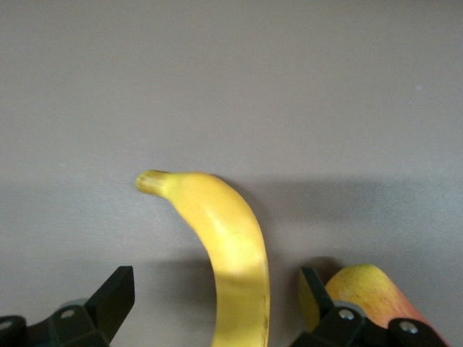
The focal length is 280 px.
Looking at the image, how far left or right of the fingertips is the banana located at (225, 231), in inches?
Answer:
0.2 inches to the right.
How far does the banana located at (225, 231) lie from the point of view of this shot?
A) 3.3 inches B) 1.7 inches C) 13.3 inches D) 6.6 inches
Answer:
D)
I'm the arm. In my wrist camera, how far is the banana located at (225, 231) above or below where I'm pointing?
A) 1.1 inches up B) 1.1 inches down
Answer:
A)
